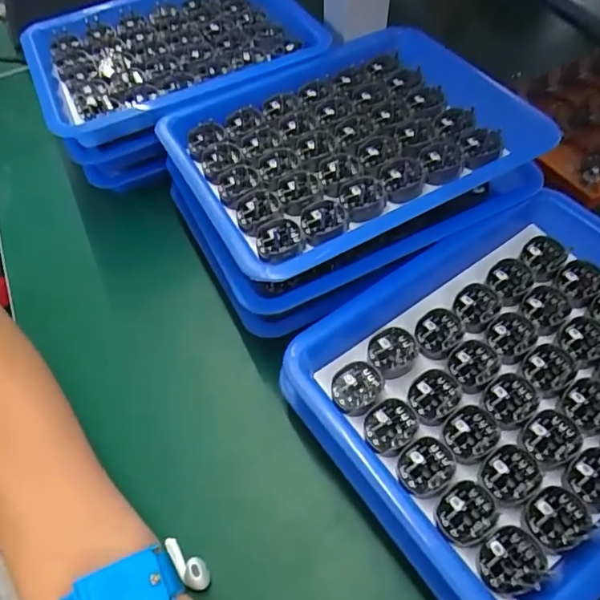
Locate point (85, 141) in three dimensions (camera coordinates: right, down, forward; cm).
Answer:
(-15.0, -11.1, 35.7)

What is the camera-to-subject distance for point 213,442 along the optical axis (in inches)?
13.07

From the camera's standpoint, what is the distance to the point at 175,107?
352 millimetres

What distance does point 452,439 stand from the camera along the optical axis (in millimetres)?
259

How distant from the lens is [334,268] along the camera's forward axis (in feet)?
0.997

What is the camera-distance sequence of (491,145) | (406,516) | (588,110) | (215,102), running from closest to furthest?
1. (406,516)
2. (491,145)
3. (215,102)
4. (588,110)

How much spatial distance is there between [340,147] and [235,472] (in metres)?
0.215

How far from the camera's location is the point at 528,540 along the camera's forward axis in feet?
0.750

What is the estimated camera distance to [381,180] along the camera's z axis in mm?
314

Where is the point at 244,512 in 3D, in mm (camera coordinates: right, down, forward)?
(-32, 122, 293)

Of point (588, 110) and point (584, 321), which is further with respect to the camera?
point (588, 110)

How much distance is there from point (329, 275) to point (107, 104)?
21.7 cm

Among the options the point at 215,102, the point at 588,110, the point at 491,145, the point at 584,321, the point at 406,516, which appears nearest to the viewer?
the point at 406,516

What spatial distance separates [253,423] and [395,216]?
0.155m

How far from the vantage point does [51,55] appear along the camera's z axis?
0.429 meters

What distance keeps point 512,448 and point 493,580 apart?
6.1cm

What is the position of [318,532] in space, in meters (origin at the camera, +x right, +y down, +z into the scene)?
(0.010, 0.126, 0.276)

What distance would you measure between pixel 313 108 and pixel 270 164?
2.39 inches

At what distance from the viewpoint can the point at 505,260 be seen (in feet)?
1.034

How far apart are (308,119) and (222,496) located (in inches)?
9.92

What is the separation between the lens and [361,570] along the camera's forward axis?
268 mm

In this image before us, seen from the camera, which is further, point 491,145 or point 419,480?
point 491,145

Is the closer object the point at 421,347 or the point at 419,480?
the point at 419,480
